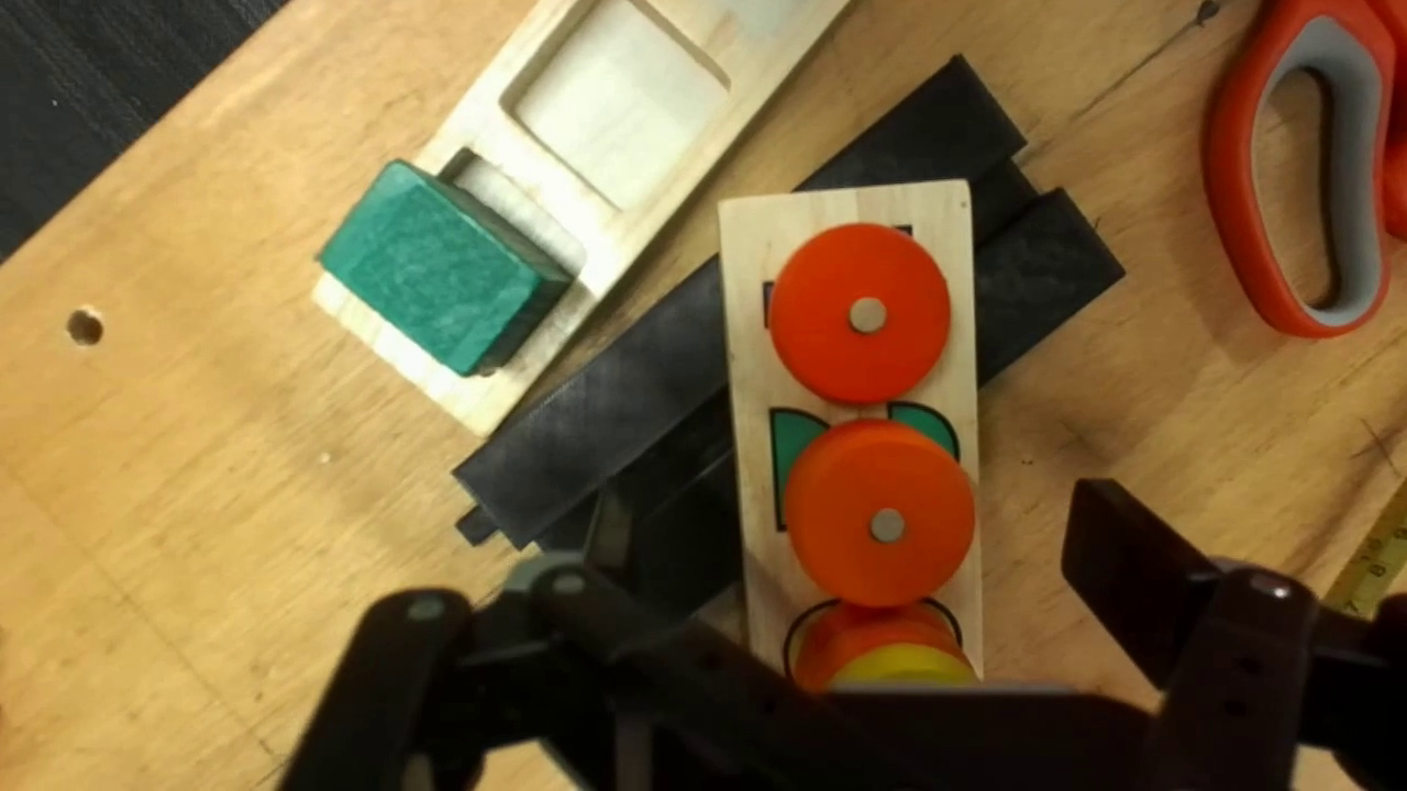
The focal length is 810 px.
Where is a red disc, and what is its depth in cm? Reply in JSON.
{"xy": [862, 311], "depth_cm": 16.1}
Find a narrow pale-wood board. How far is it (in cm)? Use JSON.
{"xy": [622, 89], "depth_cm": 19.6}
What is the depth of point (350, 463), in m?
0.208
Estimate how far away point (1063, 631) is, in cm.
21.1
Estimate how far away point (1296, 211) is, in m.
0.199
